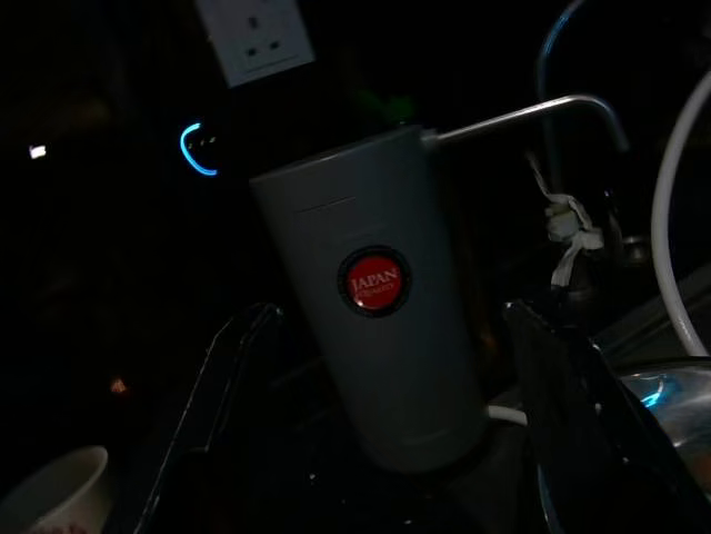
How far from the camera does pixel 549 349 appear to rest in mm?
84

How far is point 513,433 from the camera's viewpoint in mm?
393

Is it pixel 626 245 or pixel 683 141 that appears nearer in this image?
pixel 683 141

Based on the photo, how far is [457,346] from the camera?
1.118 ft

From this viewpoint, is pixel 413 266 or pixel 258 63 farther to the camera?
pixel 258 63

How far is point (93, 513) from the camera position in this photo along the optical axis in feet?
1.05

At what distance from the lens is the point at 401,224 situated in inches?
11.79

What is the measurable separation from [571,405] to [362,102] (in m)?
0.43

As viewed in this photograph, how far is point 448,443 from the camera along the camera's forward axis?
13.50 inches

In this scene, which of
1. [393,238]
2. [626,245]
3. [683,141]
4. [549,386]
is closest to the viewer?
[549,386]

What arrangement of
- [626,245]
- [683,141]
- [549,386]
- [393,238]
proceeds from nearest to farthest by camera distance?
[549,386] → [393,238] → [683,141] → [626,245]

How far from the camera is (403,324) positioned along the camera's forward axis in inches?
12.28

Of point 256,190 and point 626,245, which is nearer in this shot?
point 256,190

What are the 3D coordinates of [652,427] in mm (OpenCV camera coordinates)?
(43, 24, 66)

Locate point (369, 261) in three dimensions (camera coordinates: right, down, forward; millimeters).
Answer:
(8, -1, 299)

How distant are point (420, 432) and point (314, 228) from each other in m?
0.17

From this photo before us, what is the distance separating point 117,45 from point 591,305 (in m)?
0.53

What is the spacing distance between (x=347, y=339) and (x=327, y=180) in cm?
11.1

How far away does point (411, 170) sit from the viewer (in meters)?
0.30

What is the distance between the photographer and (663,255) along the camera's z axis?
1.155 ft

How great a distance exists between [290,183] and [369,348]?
12.5cm

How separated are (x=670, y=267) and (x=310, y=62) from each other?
1.182ft

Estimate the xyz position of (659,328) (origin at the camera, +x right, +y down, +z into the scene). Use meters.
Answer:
(0.306, 0.066, 0.454)
